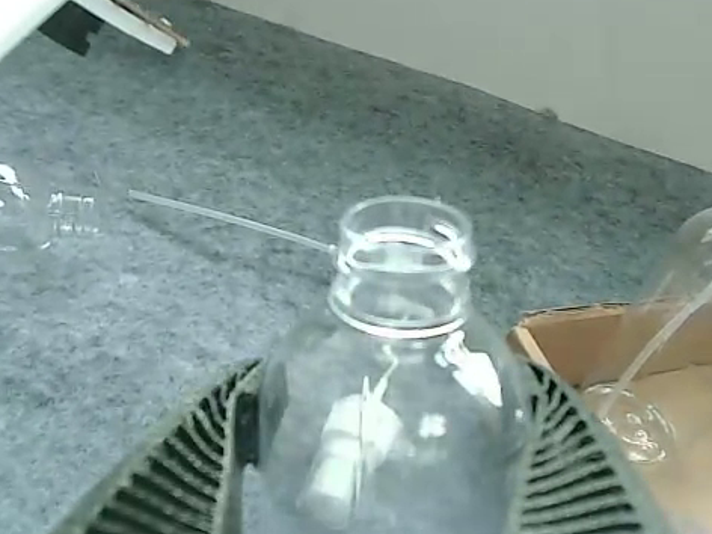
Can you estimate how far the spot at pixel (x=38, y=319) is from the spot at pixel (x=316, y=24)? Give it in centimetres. Just about 28.6 centimetres.
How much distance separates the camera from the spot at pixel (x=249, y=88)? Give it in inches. Its depth is about 15.2 inches.
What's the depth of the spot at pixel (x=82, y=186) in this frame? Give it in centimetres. 29.8 centimetres from the camera.
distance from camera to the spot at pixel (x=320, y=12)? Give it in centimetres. 44.2 centimetres.
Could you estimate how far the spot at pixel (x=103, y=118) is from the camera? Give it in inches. 13.3 inches, roughly.
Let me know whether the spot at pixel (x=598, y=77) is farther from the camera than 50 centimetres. no
